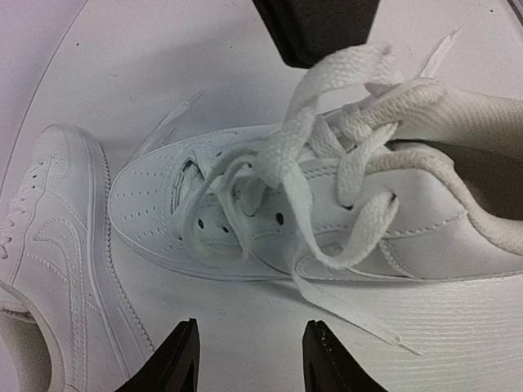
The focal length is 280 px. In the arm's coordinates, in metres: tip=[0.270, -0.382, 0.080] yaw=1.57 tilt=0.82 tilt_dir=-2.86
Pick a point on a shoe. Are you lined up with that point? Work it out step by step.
Shoe: pixel (57, 269)
Where the gripper would land, going straight down: (291, 312)
Error right in the picture ≈ -0.133 m
Error up in the picture ≈ 0.017 m
Picture right, in the arm's axes = (cos(yaw), sin(yaw)) = (cos(1.57), sin(1.57)) = (0.001, 1.000)
Picture up, in the arm's axes = (-sin(yaw), cos(yaw)) = (-1.000, 0.001)
Move = error right × picture right + error up × picture up = -0.133 × (0.001, 1.000) + 0.017 × (-1.000, 0.001) = (-0.017, -0.133) m
Target = tip + move = (0.270, -0.382) + (-0.017, -0.133) = (0.253, -0.515) m
Length of the move = √((-0.017)² + (-0.133)²) = 0.134 m
Lined up (within 0.02 m)? 0.134 ≥ 0.02, so no
